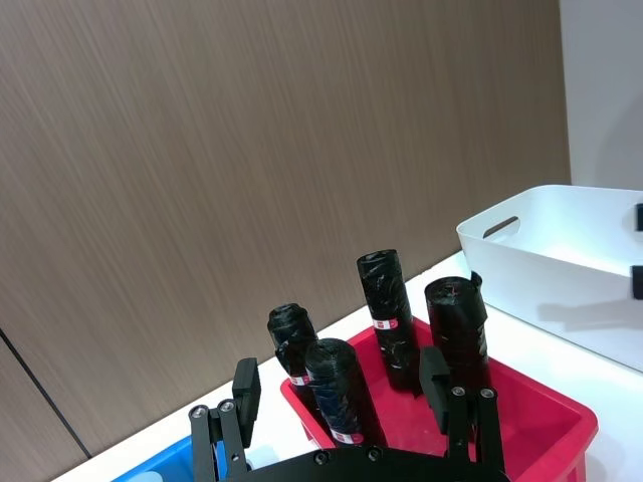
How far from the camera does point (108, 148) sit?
1.500ft

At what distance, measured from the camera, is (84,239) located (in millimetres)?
462

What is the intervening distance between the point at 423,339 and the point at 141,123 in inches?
16.36

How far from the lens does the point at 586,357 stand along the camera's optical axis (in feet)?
1.416

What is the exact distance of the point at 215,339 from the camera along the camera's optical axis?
0.555m

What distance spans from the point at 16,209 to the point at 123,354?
21.1 centimetres

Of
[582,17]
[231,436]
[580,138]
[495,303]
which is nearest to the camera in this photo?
[231,436]

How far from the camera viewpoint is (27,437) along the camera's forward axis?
467 mm

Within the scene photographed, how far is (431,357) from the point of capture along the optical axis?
0.173 m

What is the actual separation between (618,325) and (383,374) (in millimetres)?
253

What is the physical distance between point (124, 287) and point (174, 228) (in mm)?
95

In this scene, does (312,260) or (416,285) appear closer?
(312,260)

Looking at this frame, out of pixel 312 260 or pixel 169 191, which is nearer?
pixel 169 191

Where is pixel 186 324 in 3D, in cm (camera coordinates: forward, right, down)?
(53.3, -18.4, 12.1)

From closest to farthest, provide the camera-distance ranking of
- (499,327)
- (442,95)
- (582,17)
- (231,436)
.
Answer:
(231,436) < (499,327) < (442,95) < (582,17)

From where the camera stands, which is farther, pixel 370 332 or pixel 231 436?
pixel 370 332

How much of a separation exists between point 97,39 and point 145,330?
0.350 m

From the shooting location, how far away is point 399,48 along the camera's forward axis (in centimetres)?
60.0

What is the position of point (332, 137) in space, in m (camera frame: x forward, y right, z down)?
(0.580, 0.013, -0.144)

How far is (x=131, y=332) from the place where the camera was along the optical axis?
0.502 m

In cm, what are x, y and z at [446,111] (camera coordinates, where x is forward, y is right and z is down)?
(66.2, 20.7, -20.7)

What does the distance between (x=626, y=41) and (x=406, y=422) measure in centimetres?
72.6

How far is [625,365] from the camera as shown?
1.331ft
